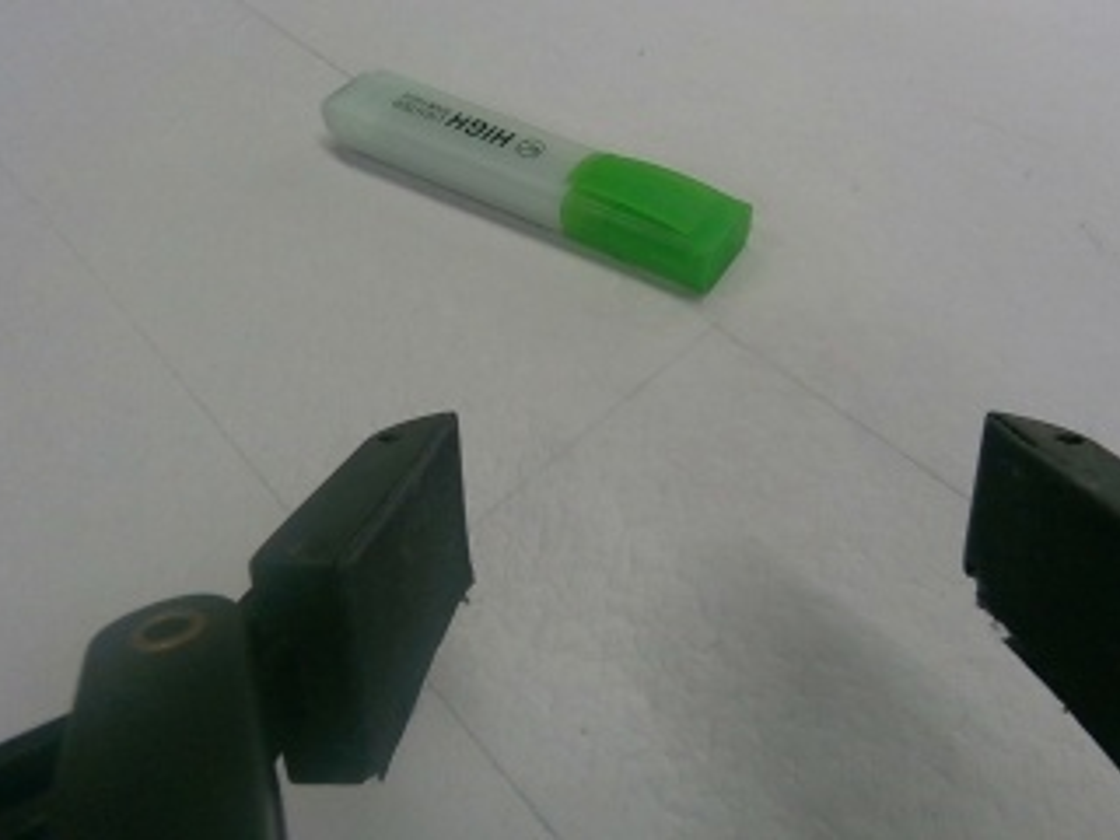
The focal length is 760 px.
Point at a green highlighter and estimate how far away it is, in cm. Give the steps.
Position in the image: (610, 201)
Endpoints: (517, 214), (551, 133)
Size in the image = √((551 − 517)² + (214 − 133)²) = 88 px
Physical size ≈ 2.2 cm
Depth = focal length × physical size / size in the image = 760 × 2.2 / 88 = 19.0 cm
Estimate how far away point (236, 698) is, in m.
0.055
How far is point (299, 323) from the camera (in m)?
0.176
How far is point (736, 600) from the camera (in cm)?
13.7
